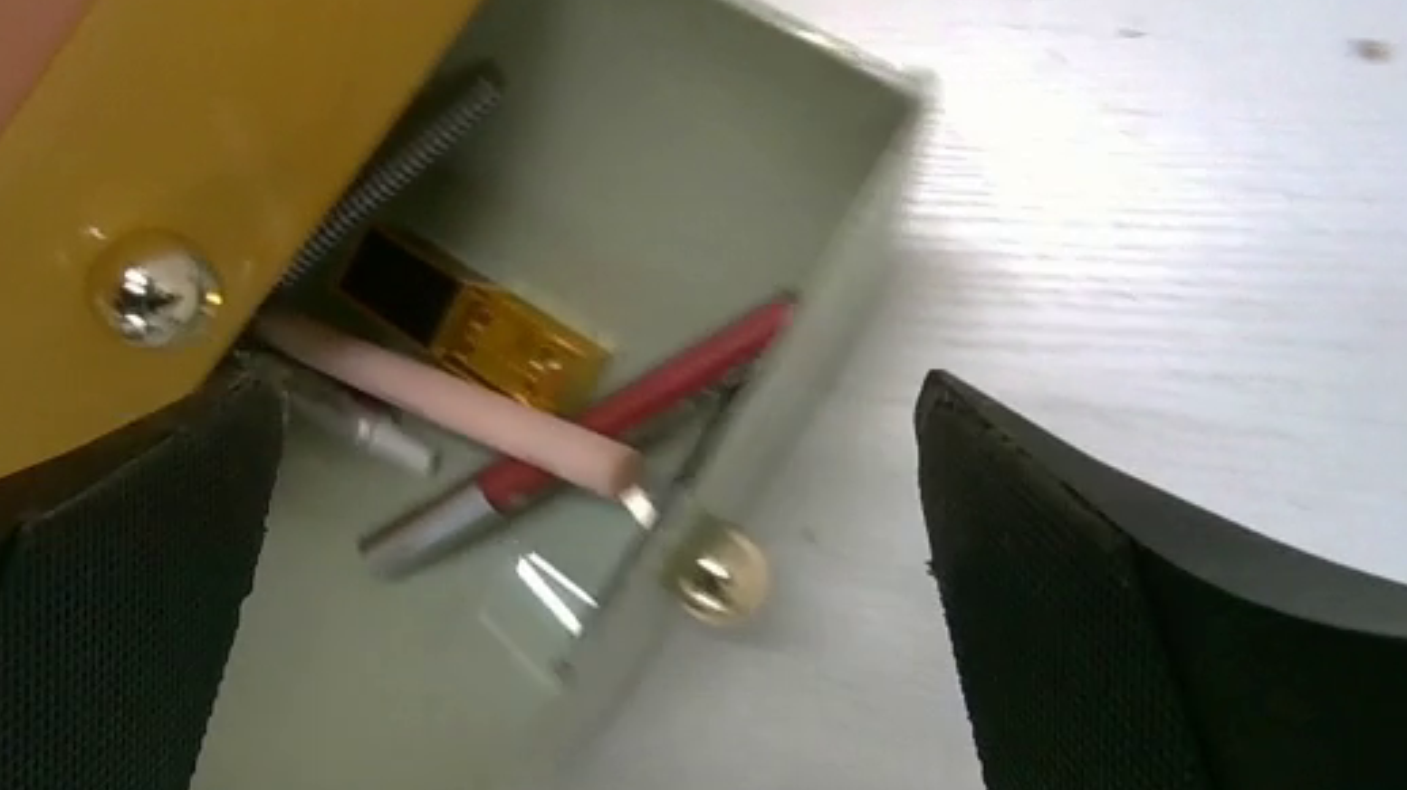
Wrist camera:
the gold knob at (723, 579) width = 20mm
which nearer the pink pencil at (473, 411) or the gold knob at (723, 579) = The gold knob
